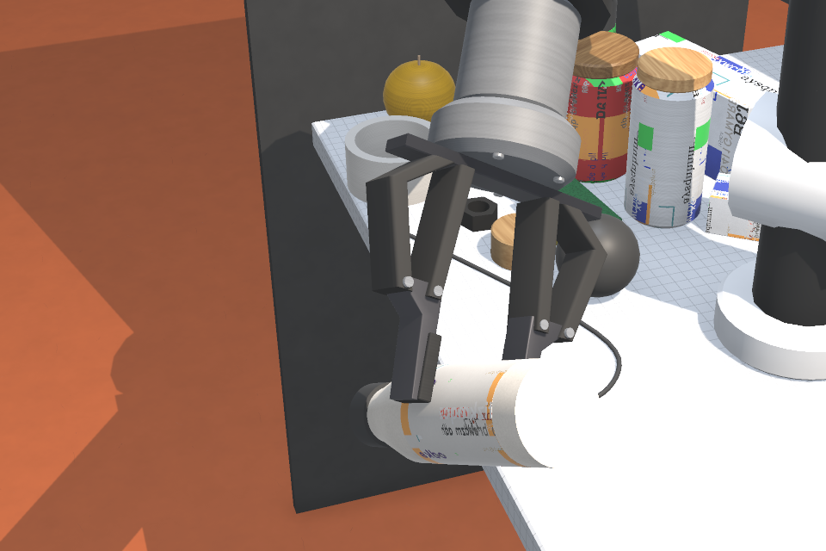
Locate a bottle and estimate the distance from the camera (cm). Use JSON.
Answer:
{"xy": [488, 415], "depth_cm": 53.8}

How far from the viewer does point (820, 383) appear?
107.5 cm

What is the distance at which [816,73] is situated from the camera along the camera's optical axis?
95.7cm

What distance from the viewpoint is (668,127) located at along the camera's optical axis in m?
1.20

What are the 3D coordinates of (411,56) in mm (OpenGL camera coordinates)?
(-2, 282, -1768)

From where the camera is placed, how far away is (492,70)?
0.60m

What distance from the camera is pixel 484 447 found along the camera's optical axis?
1.794 feet

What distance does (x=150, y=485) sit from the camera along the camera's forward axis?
2.20m

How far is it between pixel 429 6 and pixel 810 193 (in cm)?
83.2

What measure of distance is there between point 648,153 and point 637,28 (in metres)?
0.67

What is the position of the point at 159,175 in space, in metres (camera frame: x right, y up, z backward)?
(-0.557, 0.220, -3.022)

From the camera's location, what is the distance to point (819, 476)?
98.8 cm

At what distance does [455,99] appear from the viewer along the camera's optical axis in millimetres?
616

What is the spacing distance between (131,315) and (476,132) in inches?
81.91

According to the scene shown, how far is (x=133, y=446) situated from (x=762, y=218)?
4.823 ft

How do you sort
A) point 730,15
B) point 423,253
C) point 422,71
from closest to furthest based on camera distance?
1. point 423,253
2. point 422,71
3. point 730,15

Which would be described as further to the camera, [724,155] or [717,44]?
[717,44]

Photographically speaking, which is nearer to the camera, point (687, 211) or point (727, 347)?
point (727, 347)
